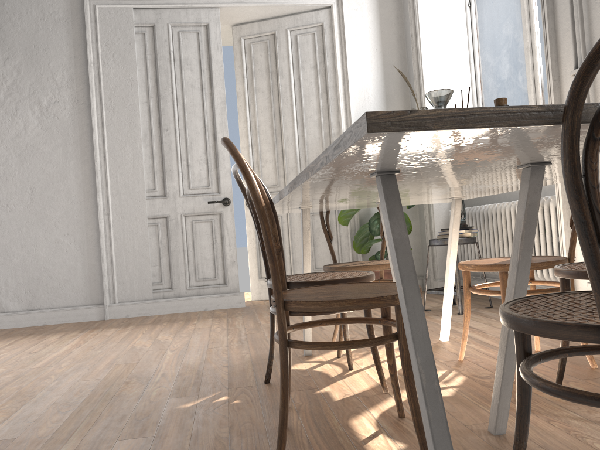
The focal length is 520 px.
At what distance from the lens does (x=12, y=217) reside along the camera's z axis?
4.57 m

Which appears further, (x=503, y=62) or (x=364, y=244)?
(x=364, y=244)

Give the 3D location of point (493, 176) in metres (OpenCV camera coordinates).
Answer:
(0.56, -0.15, 1.51)

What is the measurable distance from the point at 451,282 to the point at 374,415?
112cm

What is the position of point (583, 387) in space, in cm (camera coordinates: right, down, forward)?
(102, 57, 187)

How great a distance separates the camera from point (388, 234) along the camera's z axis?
115 cm

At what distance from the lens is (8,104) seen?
15.1 ft

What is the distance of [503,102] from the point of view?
1.57m

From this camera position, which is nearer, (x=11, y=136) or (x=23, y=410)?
(x=23, y=410)

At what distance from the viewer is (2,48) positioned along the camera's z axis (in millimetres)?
4595

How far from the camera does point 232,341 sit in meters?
3.21

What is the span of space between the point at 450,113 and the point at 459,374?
1682 mm

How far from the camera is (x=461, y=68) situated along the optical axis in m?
4.80

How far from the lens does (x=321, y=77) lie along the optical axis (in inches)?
200

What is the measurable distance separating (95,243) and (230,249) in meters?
1.21

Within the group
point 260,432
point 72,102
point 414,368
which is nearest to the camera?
point 414,368

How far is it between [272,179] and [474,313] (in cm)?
245

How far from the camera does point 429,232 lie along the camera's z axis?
4810mm

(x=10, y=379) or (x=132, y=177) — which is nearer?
(x=10, y=379)

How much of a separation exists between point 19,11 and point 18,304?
2.60 meters

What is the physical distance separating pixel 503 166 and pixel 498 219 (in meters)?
2.73

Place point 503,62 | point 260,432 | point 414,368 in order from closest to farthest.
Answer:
point 414,368
point 260,432
point 503,62

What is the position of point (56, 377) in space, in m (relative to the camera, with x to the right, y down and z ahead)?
(-1.22, 0.74, 2.60)
